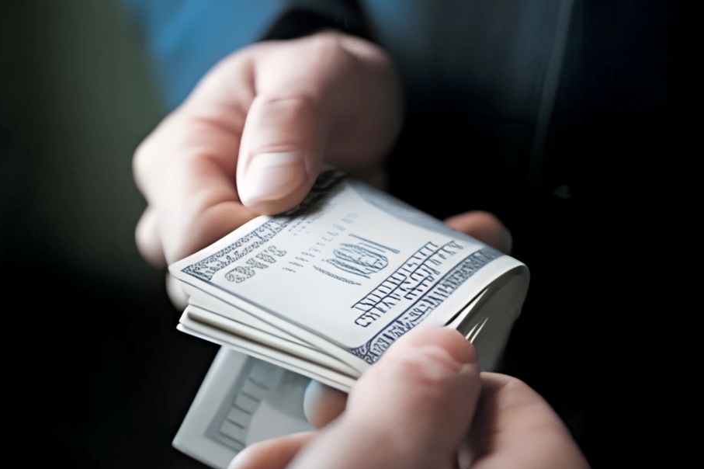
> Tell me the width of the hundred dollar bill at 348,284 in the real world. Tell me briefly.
The true width of the hundred dollar bill at 348,284 is 60 mm.
